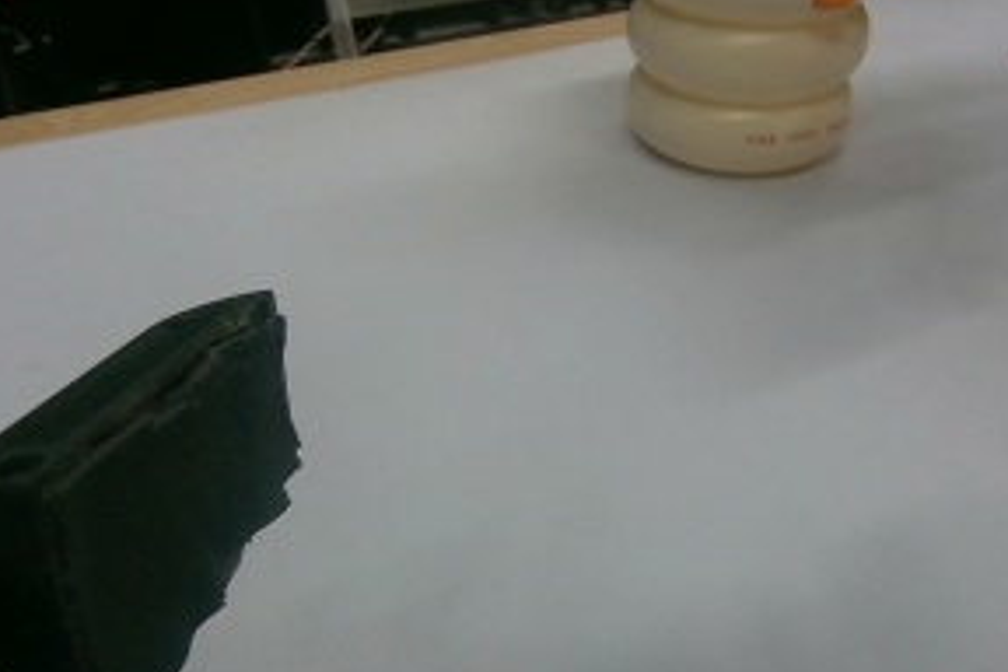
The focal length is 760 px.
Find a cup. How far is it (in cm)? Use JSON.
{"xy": [757, 26], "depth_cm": 28.9}
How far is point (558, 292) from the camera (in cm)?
26.9
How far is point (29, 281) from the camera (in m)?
0.277
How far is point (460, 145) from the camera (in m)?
0.358
